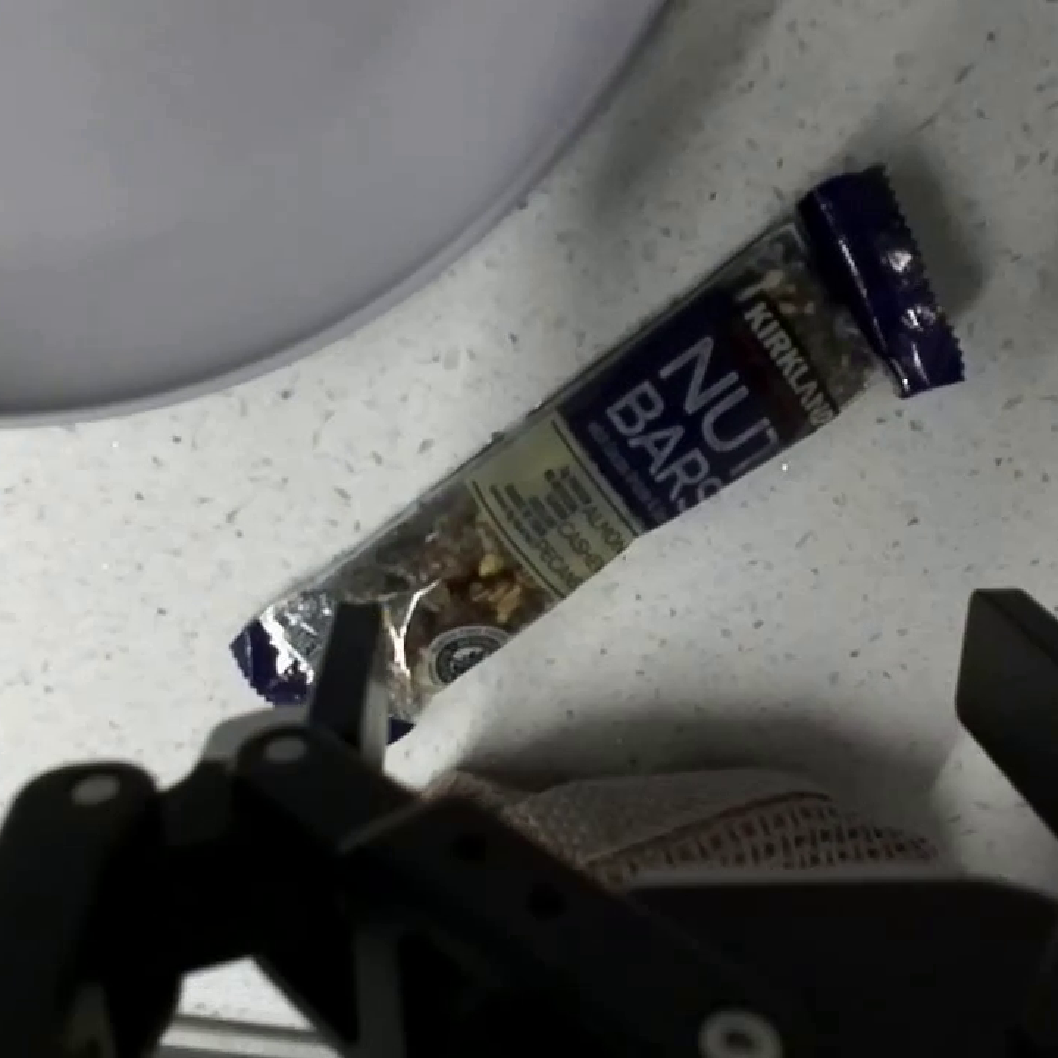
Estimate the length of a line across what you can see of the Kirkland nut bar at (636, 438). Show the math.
Actual size ~ 16.2 cm
Edges: (248, 680), (922, 262)
Apparent size = sqrt((922 - 248)**2 + (680 - 262)**2) = 793 px
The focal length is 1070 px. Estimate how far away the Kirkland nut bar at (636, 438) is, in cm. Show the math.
Depth = focal length * actual size / apparent size = 1070 * 16.2 / 793 = 21.9 cm
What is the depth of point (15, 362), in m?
0.197
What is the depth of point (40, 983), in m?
0.081
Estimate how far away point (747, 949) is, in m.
0.086
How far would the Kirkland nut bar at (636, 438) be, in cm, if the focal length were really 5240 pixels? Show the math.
Depth = focal length * actual size / apparent size = 5240 * 16.2 / 793 = 107.0 cm
